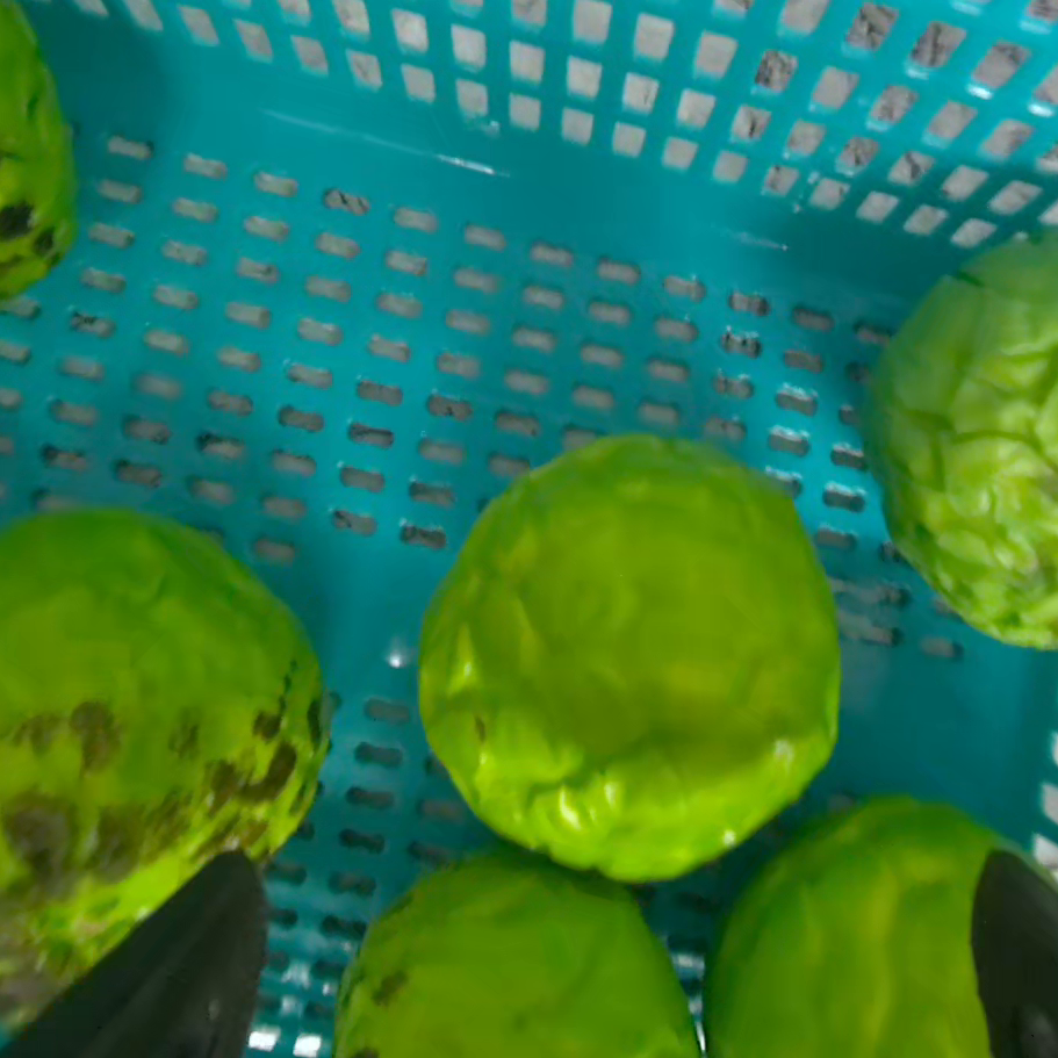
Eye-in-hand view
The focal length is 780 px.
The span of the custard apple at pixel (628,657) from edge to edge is 7.0 cm.
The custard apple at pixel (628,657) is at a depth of 11.6 cm.
